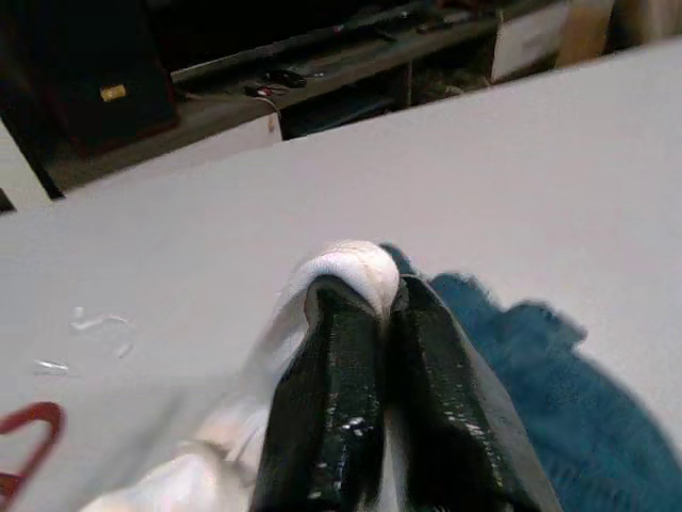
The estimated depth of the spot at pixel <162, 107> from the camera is 88.6 centimetres.
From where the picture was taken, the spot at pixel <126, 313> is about 36.6 centimetres away.
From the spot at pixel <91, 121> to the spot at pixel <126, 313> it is 64.3 centimetres.
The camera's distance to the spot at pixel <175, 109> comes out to 90.5 centimetres.
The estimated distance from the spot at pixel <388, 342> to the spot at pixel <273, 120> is 99.5 centimetres.
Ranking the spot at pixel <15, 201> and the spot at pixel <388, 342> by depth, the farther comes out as the spot at pixel <15, 201>.
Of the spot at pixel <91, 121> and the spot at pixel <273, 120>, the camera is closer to the spot at pixel <91, 121>.
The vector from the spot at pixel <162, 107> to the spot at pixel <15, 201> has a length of 32.3 centimetres.
